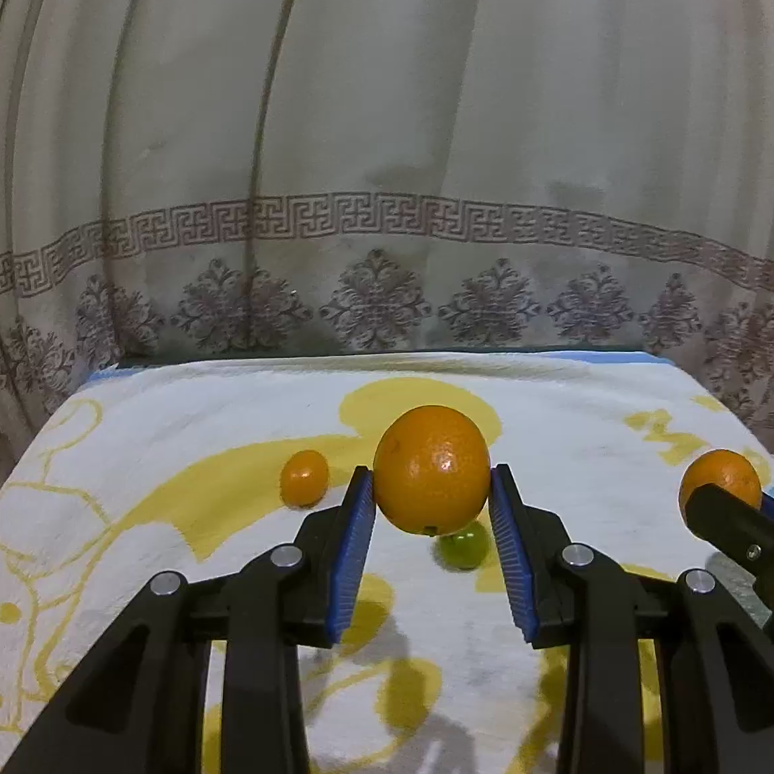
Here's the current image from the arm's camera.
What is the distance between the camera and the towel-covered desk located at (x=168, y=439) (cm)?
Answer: 31
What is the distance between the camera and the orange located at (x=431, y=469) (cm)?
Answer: 11
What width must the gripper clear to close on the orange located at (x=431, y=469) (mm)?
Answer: 33
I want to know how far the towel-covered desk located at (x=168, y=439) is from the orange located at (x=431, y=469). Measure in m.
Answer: 0.32
